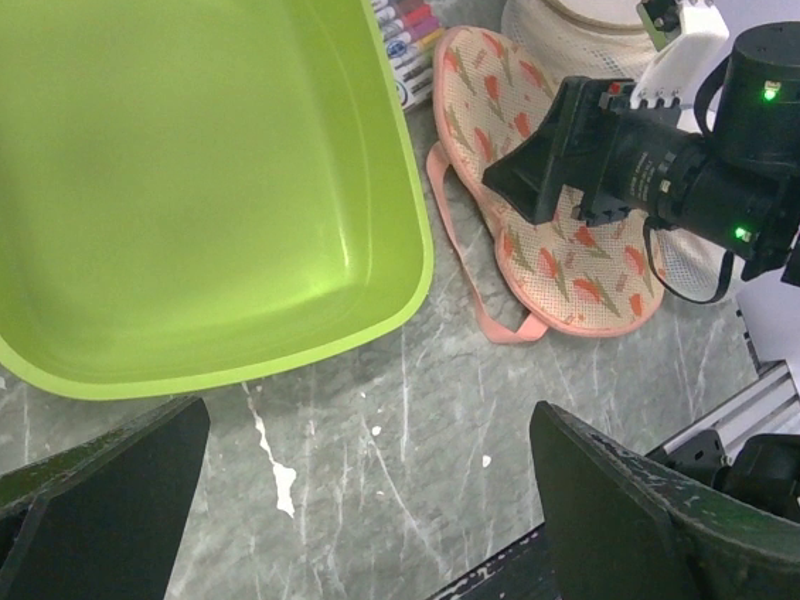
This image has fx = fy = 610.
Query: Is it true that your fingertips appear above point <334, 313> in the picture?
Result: No
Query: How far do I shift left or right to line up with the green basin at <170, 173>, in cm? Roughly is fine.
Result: Left 15 centimeters
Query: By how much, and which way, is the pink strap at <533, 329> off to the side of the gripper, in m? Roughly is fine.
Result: Right 0.13 meters
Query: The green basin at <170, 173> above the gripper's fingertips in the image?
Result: Yes
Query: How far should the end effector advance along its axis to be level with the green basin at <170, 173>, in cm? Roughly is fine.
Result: About 27 centimeters
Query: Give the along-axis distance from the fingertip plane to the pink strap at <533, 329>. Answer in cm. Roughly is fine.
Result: About 27 centimeters
